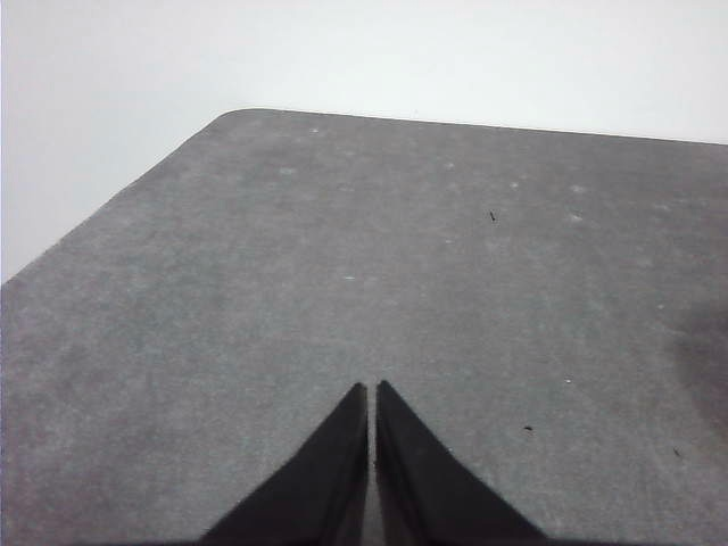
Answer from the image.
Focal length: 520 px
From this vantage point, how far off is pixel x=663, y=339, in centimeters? The depth is 33.3 cm.
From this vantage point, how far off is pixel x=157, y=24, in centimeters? The depth is 65.8 cm.
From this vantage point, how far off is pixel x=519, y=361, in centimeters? The depth is 30.9 cm.
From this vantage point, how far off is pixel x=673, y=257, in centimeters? The depth is 42.4 cm.
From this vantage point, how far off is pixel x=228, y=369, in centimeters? The depth is 29.2 cm.
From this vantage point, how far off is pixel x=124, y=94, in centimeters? The depth is 70.8 cm.
